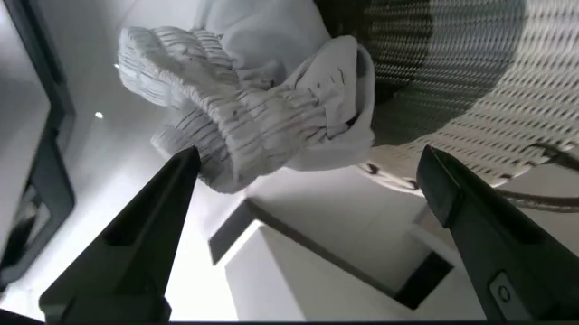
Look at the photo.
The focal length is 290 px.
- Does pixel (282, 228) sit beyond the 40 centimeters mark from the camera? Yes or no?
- yes
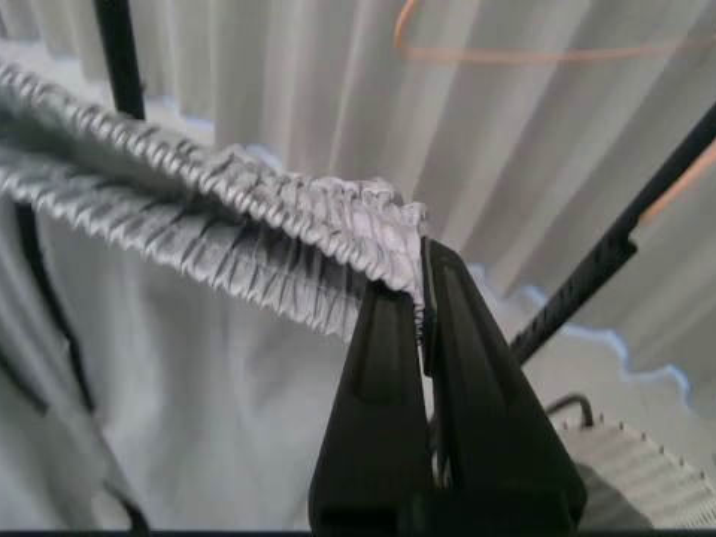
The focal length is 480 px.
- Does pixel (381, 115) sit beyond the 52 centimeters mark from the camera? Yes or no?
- yes
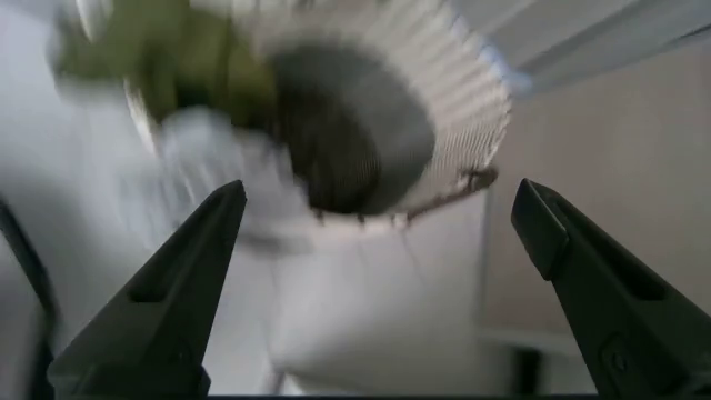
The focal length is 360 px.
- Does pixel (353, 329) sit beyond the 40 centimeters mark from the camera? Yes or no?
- yes
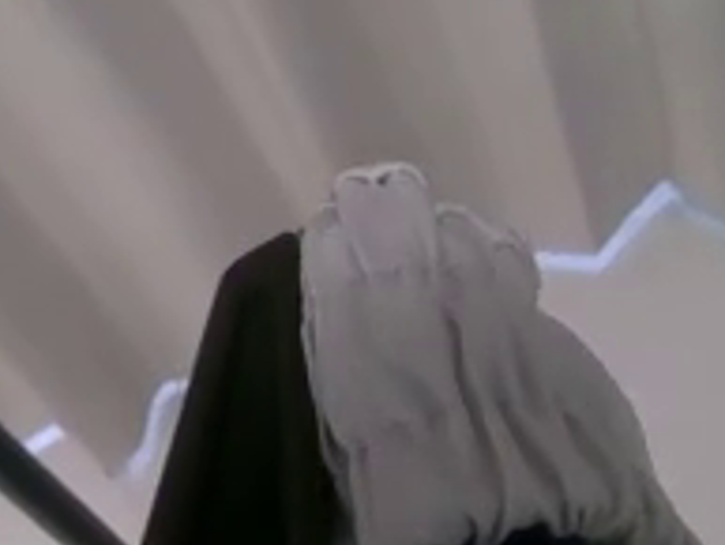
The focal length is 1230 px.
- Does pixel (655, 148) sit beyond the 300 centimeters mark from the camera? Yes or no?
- no
